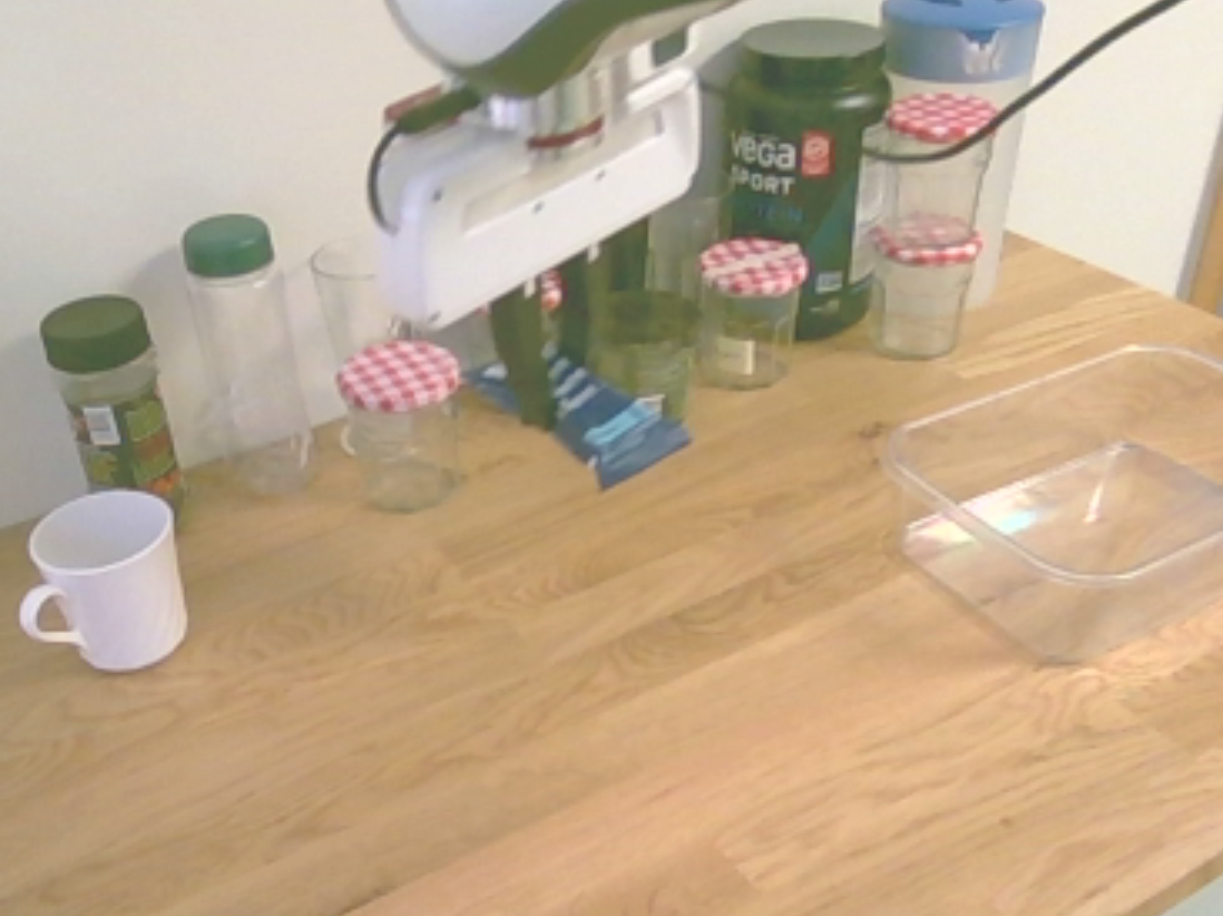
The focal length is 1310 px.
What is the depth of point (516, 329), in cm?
67.3
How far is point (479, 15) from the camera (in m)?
0.440
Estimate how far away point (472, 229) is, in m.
0.605
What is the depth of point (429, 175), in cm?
57.5
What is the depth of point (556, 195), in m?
0.634
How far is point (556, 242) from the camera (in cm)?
64.7
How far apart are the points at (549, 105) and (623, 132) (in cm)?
8.2
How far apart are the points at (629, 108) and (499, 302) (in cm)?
11.3
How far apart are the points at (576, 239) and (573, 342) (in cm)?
6.7
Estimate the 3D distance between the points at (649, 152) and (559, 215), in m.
0.067
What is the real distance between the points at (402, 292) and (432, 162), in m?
0.060
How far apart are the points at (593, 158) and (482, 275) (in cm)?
8.6
